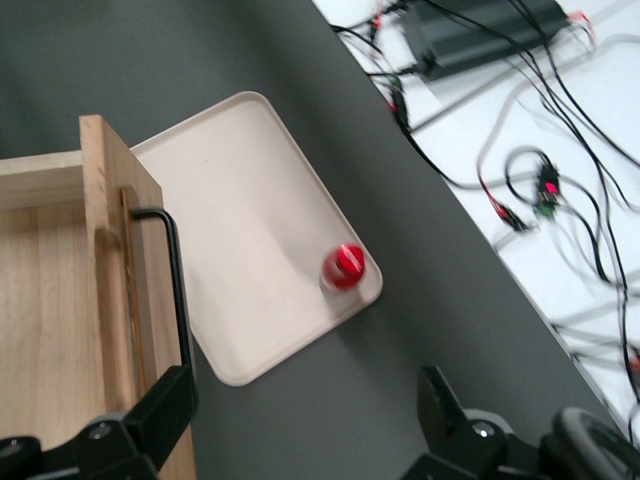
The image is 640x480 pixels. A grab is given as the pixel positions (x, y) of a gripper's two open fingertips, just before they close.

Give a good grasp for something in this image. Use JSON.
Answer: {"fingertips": [[323, 250], [366, 287]]}

